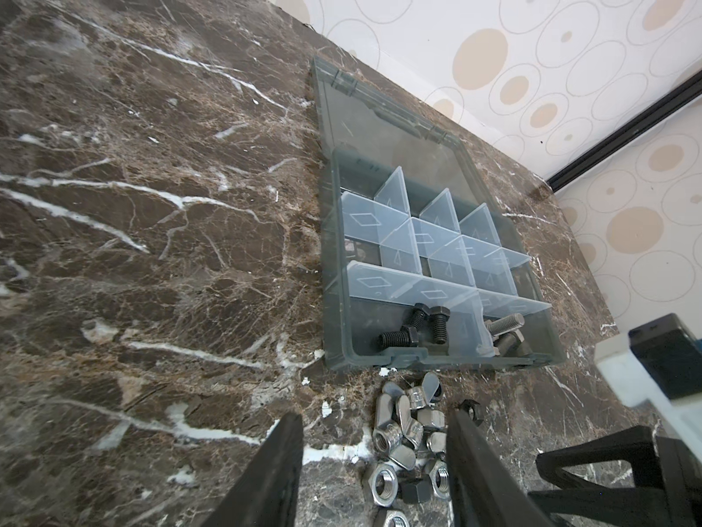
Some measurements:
[request] Tell me how far it is between point <628, 155> and point <475, 61>. Give it in centimetres. Round it.
[reply] 47 cm
[request] What's the z-distance of point <475, 61> from the camera (centimetres)? Round it.
[reply] 56 cm
[request] Find the depth of point <628, 155>. Give it in centimetres. Round it.
[reply] 68 cm
[request] Estimate, in the real 3D scene, the distance from point <618, 164> to point <681, 351>. Give it in centimetres. Round it.
[reply] 79 cm
[request] Looking at this photo, what's the depth of point <648, 436> (centimetres)? Round it.
[reply] 18 cm
[request] i need the depth for point <618, 164>
Give it in centimetres. Round it.
[reply] 69 cm
